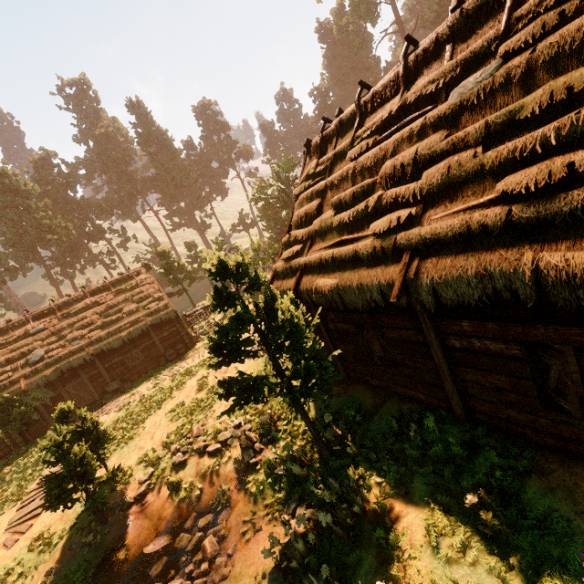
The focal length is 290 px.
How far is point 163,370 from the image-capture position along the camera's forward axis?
21.3m

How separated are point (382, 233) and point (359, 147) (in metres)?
3.15

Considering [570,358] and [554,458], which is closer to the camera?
[554,458]

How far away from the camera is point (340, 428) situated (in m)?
7.64

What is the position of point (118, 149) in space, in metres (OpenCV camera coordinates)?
(-31.96, -26.26, 53.69)

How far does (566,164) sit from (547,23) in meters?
2.64

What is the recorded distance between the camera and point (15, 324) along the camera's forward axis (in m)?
21.6

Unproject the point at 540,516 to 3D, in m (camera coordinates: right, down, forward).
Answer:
(3.67, 3.30, 4.30)

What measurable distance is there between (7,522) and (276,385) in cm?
1460

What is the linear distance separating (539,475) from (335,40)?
7514 centimetres

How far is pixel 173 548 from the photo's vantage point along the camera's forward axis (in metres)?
8.78

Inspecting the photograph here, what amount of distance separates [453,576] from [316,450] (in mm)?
4397

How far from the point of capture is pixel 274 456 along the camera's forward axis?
355 inches

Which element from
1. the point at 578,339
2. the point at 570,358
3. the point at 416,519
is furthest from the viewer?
the point at 570,358

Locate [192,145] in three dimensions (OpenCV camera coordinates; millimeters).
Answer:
(-20200, -29608, 59031)

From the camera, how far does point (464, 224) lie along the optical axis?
4.48 m

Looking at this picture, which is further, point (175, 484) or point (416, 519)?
point (175, 484)

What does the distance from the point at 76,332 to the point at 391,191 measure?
23.9 m

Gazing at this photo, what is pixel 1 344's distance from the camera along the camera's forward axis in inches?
810

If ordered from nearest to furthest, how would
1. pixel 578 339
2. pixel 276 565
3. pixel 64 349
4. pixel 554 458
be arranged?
pixel 578 339 < pixel 554 458 < pixel 276 565 < pixel 64 349

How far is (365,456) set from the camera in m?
7.28

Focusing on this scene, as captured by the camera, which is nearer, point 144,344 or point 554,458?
point 554,458

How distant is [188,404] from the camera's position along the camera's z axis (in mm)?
14492
